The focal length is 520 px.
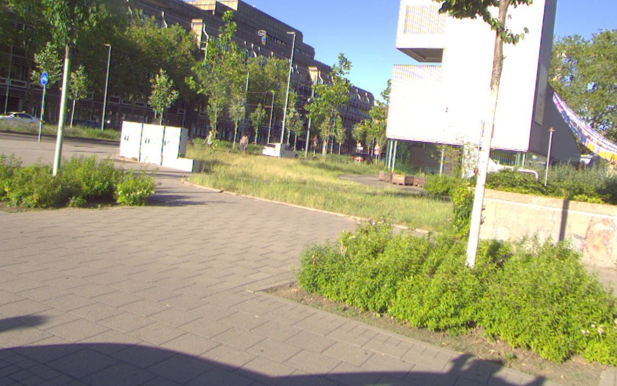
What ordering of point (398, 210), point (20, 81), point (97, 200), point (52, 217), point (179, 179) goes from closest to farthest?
point (52, 217) → point (97, 200) → point (398, 210) → point (179, 179) → point (20, 81)

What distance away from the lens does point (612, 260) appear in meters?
7.78

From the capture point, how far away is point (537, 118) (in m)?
31.6

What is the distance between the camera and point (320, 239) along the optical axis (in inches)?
300

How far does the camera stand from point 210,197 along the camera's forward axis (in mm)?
10950

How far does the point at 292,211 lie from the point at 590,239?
17.4 ft

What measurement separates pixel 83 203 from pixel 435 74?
29080mm

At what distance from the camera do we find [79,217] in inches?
295

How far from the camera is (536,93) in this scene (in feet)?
101

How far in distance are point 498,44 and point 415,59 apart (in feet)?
113

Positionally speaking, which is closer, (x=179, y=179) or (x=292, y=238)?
(x=292, y=238)

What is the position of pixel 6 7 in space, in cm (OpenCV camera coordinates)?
(-3459, -2056, 6054)

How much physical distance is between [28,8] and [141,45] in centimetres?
1338

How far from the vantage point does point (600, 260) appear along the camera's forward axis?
786cm

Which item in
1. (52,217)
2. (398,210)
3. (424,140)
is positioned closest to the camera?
(52,217)

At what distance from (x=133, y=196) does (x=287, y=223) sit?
8.35ft

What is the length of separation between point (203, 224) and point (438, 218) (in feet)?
15.8

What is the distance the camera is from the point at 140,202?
884cm

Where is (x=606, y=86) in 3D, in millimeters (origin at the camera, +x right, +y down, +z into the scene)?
(38954, -13359, 65057)

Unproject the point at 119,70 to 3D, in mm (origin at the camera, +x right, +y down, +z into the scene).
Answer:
(-24493, -15448, 68365)

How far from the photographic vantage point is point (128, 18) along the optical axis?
30.5 feet

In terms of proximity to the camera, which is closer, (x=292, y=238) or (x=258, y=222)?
(x=292, y=238)
